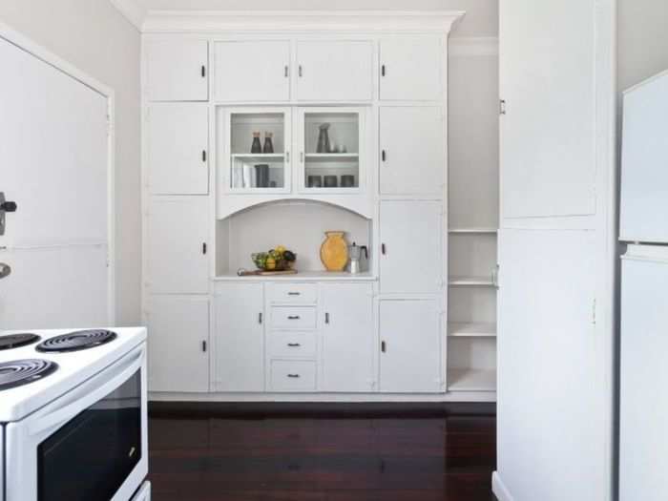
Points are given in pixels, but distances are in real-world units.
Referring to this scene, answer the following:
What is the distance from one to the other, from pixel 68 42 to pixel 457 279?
292 cm

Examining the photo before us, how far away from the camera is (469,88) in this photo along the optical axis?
3.36 meters

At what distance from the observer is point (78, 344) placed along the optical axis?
1159mm

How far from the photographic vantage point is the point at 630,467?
3.63 ft

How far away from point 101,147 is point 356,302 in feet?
6.27

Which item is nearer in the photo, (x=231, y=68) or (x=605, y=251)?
(x=605, y=251)

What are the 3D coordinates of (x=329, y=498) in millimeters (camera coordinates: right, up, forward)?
(-20, -1173, 1956)

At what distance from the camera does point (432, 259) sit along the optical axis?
2.98 metres

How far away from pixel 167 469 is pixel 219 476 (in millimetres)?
297

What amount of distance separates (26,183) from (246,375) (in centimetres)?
180

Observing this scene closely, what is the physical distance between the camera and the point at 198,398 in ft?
9.88

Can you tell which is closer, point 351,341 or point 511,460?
point 511,460

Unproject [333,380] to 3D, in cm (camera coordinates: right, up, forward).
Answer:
(0, -93, 296)

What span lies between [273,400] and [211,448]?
684 mm

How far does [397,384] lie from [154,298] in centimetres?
185

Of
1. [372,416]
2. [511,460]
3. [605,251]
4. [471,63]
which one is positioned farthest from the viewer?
[471,63]

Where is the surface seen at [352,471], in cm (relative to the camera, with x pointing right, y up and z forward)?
(10, -115, 216)

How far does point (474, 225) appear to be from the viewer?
3.39 m

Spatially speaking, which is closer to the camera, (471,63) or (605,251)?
(605,251)

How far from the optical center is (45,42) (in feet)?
6.60

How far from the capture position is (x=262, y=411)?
9.41 ft

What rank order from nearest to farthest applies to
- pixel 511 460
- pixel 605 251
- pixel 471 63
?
pixel 605 251 < pixel 511 460 < pixel 471 63

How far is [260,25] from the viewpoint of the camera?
2.93 metres
